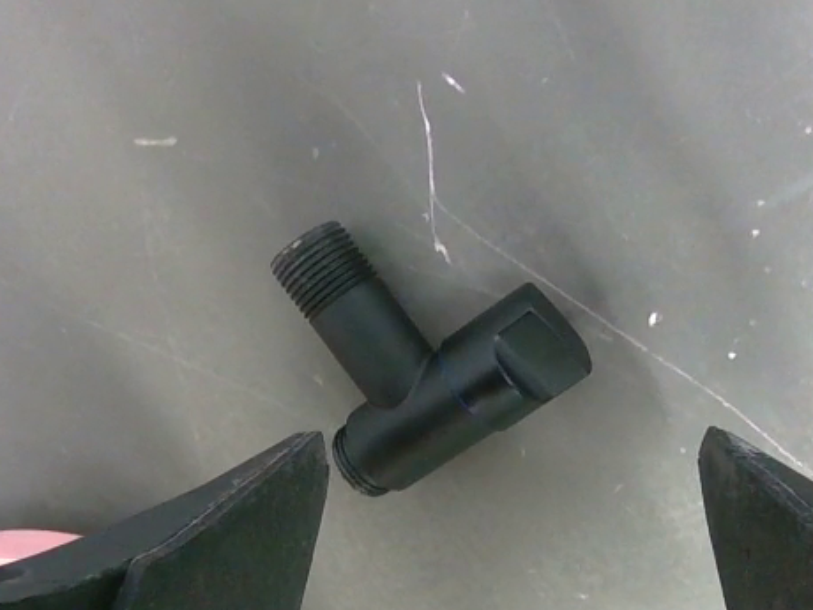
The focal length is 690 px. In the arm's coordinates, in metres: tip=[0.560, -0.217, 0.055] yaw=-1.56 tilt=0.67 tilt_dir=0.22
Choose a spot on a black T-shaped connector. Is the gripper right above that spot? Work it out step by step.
Black T-shaped connector: at (426, 379)
Spot straight below the gripper: (528, 415)
Error right in the image ≈ -0.019 m
Error up in the image ≈ 0.014 m
Image right, in the arm's axes = (cos(yaw), sin(yaw)) = (cos(-1.56), sin(-1.56)) = (0.011, -1.000)
Image up, in the arm's axes = (-sin(yaw), cos(yaw)) = (1.000, 0.011)
Move = error right * image right + error up * image up = -0.019 * (0.011, -1.000) + 0.014 * (1.000, 0.011) = (0.014, 0.019) m
Target = tip + move = (0.560, -0.217) + (0.014, 0.019) = (0.574, -0.198) m
Length of the move = sqrt(0.014^2 + 0.019^2) = 0.024 m
Lined up (within 0.02 m)? 0.024 >= 0.02, so no
